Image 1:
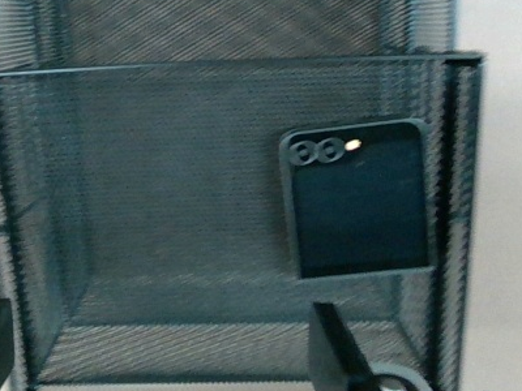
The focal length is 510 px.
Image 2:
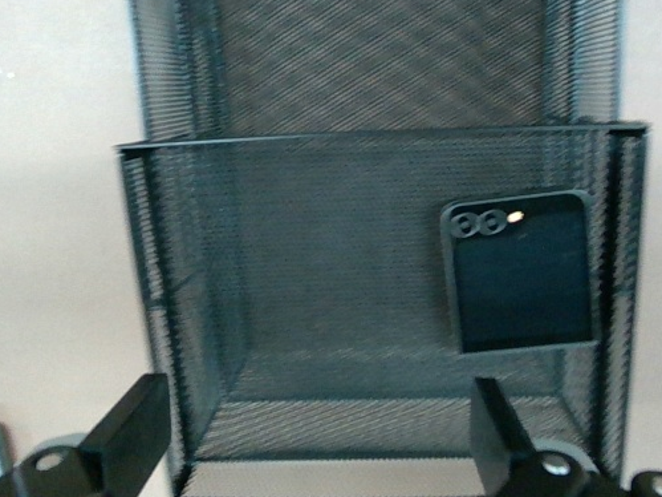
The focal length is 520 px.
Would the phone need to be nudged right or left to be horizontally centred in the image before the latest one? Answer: left
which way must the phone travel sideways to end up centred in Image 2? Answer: left
